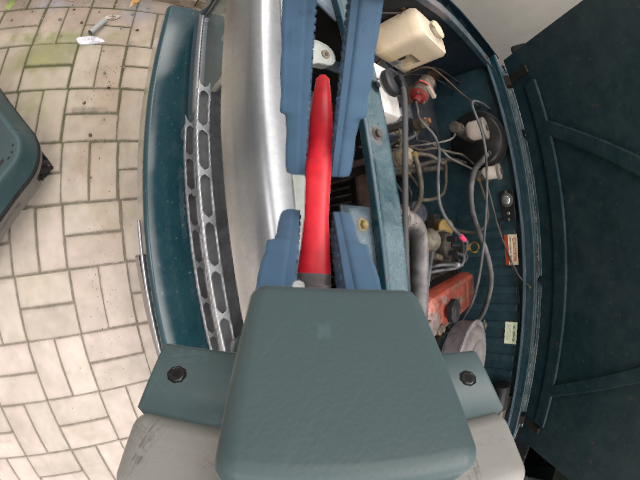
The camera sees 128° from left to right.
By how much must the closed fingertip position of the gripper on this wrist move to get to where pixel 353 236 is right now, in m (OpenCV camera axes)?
(0.019, 0.008, -0.030)

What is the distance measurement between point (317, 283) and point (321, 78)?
4.92 inches

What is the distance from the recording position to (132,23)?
2.644ft

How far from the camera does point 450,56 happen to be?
2.598 ft

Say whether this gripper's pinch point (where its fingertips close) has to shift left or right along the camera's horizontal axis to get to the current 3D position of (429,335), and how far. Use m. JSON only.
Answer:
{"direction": "right", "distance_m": 0.020}

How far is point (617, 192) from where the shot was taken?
1.505 ft

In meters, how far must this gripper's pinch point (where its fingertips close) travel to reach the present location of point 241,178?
0.14

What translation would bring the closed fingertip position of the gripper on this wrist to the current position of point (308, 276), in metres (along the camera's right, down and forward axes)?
(-0.003, 0.028, -0.025)

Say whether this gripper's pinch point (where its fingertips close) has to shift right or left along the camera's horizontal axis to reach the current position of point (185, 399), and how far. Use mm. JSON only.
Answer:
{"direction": "left", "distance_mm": 25}

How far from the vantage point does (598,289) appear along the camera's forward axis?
54.8 cm

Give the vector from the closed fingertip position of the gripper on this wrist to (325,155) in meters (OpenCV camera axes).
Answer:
(0.005, -0.036, -0.017)

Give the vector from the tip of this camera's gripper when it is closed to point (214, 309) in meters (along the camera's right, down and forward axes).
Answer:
(-0.125, 0.094, 0.155)

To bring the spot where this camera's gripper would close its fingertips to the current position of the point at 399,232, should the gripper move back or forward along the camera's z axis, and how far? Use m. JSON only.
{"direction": "forward", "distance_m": 0.179}

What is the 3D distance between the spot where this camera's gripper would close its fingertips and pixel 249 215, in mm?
126

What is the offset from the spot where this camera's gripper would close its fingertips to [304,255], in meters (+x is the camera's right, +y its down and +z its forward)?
(-0.005, 0.018, -0.024)

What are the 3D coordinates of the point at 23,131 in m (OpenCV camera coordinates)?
(-0.834, -0.305, 0.445)

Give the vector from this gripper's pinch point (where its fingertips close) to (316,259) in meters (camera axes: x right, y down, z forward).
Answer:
(0.001, 0.020, -0.025)

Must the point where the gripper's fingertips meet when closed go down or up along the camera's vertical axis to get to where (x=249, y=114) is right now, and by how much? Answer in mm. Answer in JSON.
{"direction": "up", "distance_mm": 117}
